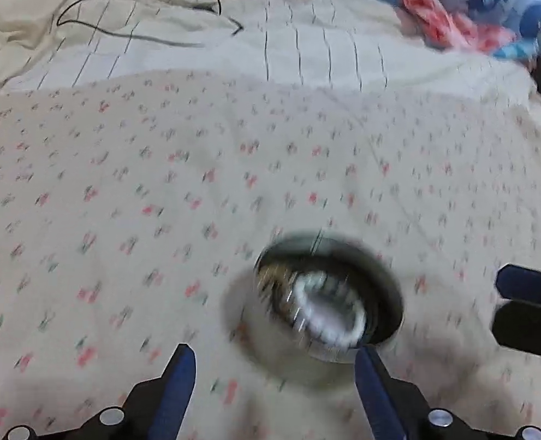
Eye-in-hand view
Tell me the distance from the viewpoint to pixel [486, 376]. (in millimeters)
207
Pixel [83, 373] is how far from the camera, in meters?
0.163
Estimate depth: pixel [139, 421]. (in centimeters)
7.1
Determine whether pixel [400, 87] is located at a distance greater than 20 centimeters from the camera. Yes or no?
yes
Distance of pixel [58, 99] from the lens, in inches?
14.1
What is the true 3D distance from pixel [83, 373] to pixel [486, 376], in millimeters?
293
